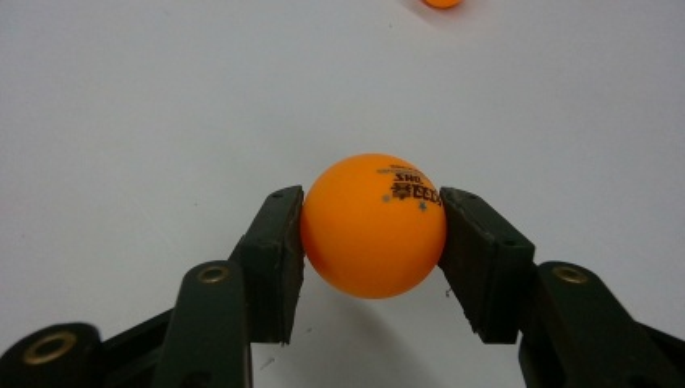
point (378, 178) / the orange ping-pong ball located at (372, 223) distance ... 1 cm
farther one between point (493, 188) and the orange ping-pong ball located at (372, 223) ... point (493, 188)
point (575, 78) depth ... 22 cm
line length point (149, 125) to point (575, 78) ... 25 cm
point (378, 178) depth from viewpoint ... 8 cm
point (226, 65) camera range ... 19 cm
point (149, 125) depth estimate ... 17 cm
